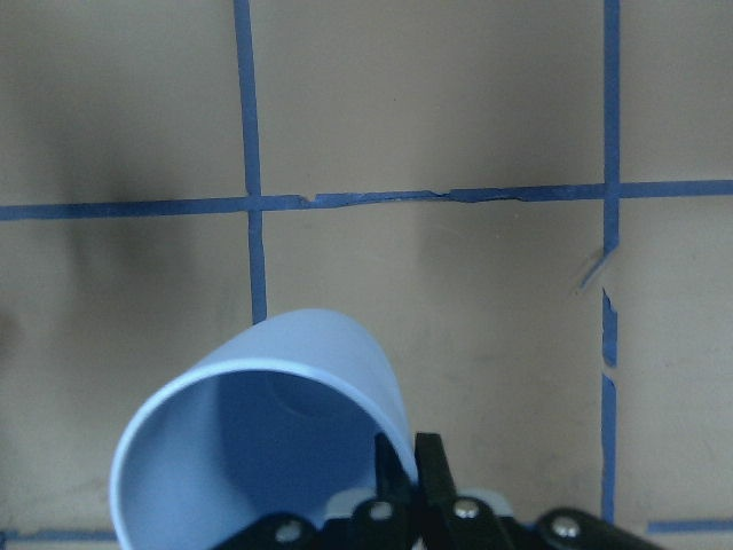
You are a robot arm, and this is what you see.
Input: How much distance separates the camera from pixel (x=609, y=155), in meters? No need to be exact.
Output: 0.34 meters
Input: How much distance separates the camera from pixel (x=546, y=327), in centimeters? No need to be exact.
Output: 36 centimeters
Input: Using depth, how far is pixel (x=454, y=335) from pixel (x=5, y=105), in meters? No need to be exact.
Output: 0.34 meters
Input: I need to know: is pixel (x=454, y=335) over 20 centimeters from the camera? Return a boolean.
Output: True
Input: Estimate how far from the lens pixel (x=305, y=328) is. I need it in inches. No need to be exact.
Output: 8 inches
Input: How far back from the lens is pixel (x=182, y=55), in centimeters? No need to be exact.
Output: 34 centimeters
